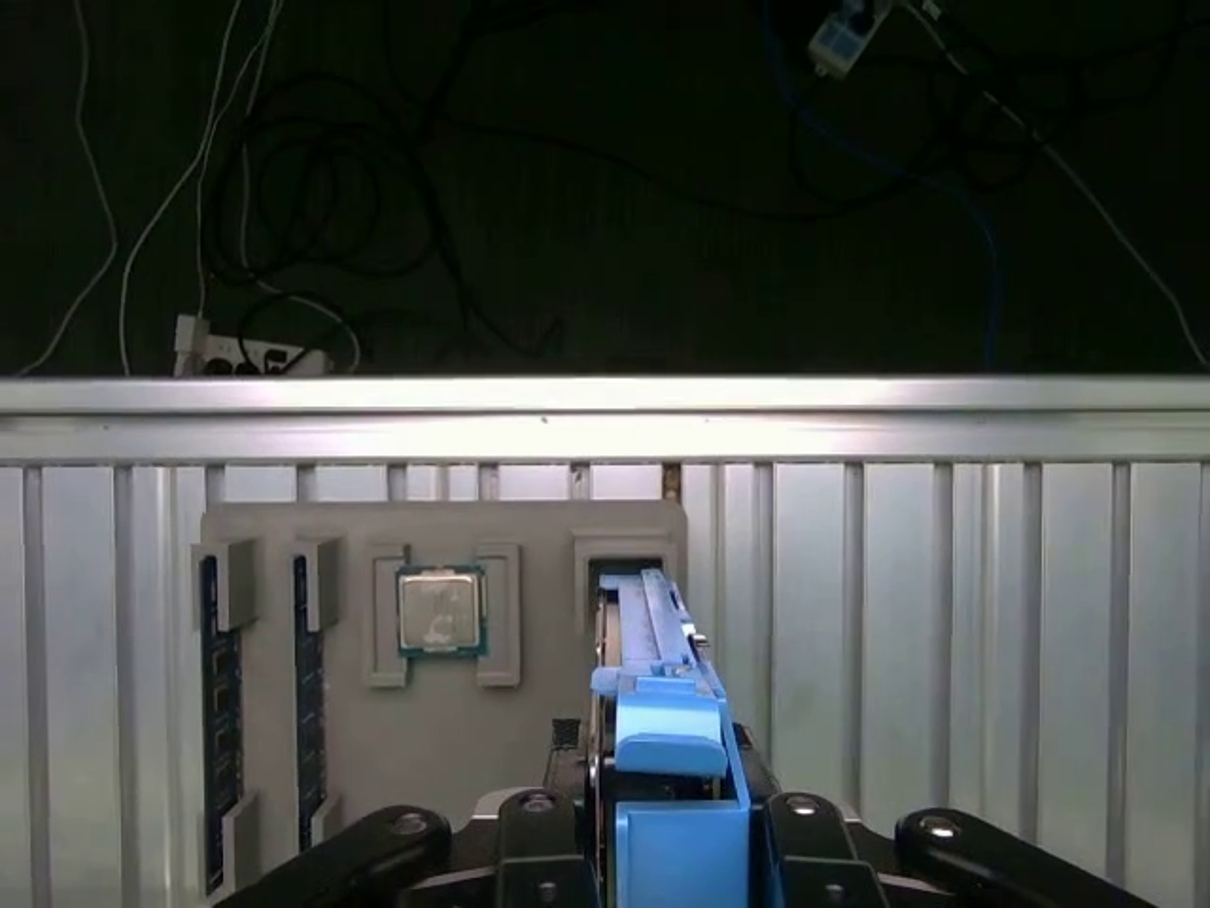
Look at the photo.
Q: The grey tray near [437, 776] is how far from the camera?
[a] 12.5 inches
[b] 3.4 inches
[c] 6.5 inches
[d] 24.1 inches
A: a
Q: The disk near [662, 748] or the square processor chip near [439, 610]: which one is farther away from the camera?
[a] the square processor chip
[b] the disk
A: a
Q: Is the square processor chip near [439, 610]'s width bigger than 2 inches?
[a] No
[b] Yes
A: a
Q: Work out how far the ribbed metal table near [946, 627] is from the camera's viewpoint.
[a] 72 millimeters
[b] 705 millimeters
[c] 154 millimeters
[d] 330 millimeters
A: d
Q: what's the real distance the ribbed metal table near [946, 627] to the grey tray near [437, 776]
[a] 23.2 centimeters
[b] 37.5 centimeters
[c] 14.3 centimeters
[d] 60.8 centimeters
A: a
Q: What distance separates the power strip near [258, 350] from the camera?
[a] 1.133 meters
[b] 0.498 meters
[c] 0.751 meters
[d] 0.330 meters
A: a
